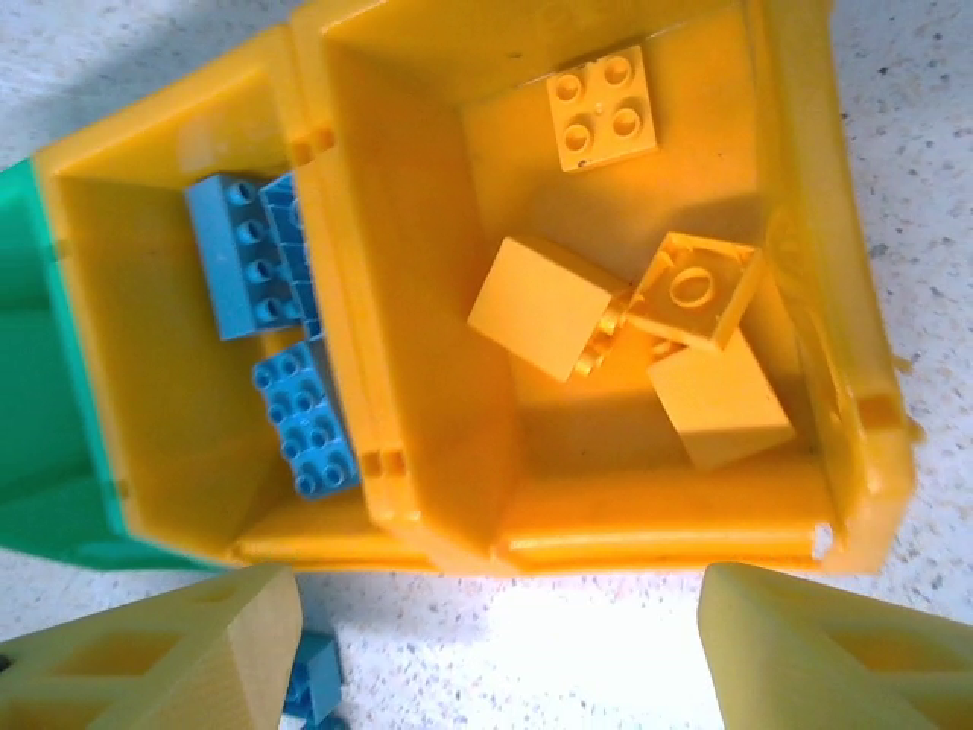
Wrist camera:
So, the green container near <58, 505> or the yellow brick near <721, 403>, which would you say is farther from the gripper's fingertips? The green container.
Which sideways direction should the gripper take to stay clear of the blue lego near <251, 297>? Right.
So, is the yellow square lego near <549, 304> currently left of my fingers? No.
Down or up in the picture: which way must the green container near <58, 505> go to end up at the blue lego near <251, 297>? Up.
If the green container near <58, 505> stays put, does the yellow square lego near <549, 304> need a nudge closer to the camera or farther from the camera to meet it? Farther.
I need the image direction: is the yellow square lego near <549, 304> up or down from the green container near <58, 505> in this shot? Up.
